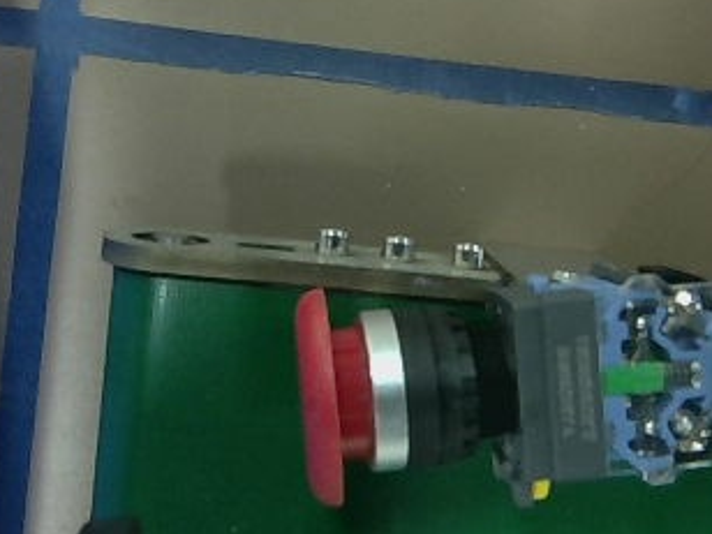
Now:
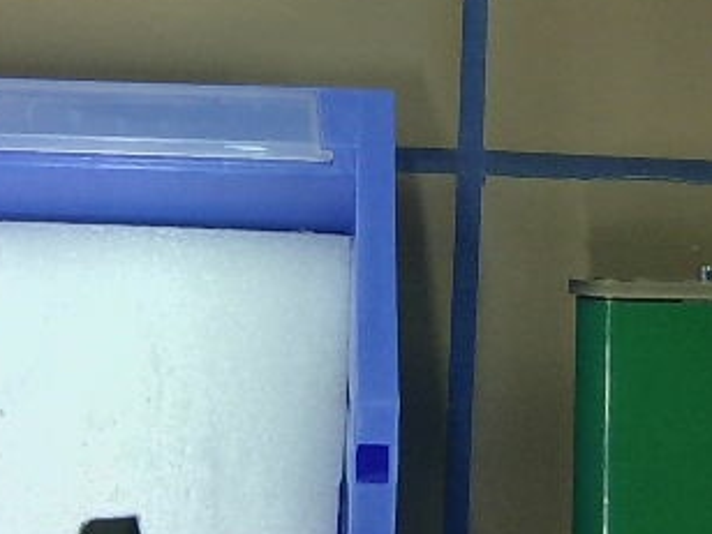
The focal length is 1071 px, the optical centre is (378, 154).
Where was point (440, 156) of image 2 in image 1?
[13, 19]
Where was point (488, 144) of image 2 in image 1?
[87, 8]
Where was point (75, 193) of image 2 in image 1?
out of view
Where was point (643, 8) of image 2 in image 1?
out of view
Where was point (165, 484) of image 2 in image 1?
out of view
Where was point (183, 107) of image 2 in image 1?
out of view
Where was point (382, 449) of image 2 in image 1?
out of view
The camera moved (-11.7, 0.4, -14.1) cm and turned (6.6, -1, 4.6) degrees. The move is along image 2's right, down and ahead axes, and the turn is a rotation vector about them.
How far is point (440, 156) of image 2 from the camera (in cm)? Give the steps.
In image 1: (13, 19)
Lens distortion: small
Corrected for the turn = (13, 19) rotated by (-6.6, 1, -4.6) degrees = (31, 172)
Shift in x = 31 − 440 = -409 px
Pixels from centre = 31 − 378 = -347 px
Depth = (focal length × move right − pixels from centre × move ahead) / shift = (1071 × (-11.7) − (-347) × (-14.1)) / (-409) = (-12530.7 − 4892.7) / (-409) = -17423.4 / (-409) = 42.6 cm
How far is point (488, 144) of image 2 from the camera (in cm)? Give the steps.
In image 1: (87, 8)
Lens distortion: small
Corrected for the turn = (87, 8) rotated by (-6.6, 1, -4.6) degrees = (103, 155)
Shift in x = 103 − 488 = -385 px
Pixels from centre = 103 − 378 = -275 px
Depth = (focal length × move right − pixels from centre × move ahead) / shift = (1071 × (-11.7) − (-275) × (-14.1)) / (-385) = (-12530.7 − 3877.5) / (-385) = -16408.2 / (-385) = 42.6 cm
